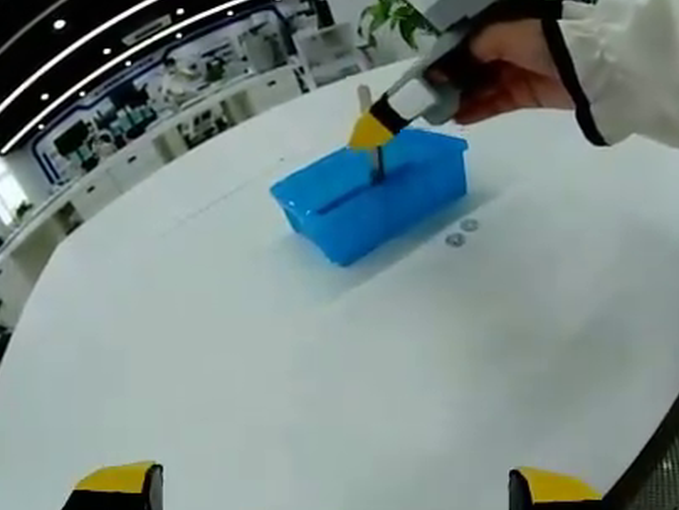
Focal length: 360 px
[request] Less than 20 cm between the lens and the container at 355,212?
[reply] no
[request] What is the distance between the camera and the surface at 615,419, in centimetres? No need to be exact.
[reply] 13 cm
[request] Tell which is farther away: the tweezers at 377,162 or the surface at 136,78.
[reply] the surface at 136,78
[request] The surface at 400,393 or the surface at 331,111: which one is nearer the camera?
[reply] the surface at 400,393
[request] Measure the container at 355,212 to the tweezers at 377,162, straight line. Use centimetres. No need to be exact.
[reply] 5 cm
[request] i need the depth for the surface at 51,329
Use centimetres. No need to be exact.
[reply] 43 cm
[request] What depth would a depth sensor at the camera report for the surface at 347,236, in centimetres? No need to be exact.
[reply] 28 cm
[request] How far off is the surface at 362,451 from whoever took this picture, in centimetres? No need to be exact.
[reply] 17 cm
